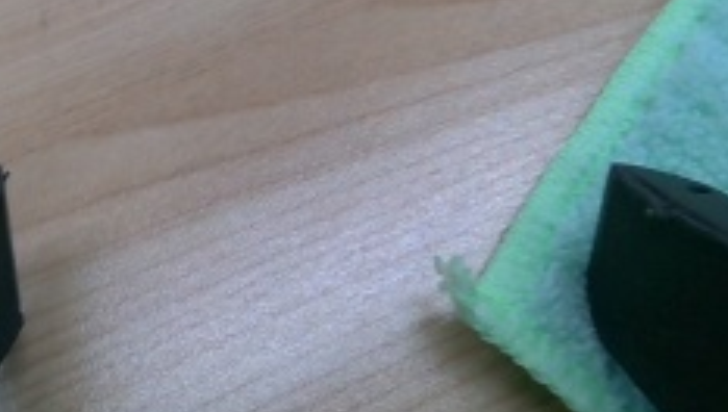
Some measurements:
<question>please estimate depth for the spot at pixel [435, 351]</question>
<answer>10.2 cm.</answer>
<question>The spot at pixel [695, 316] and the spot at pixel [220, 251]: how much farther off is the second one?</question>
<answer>2.4 cm.</answer>
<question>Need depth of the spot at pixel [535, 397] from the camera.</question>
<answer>10.1 cm.</answer>
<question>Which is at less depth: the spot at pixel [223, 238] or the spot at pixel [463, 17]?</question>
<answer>The spot at pixel [223, 238].</answer>
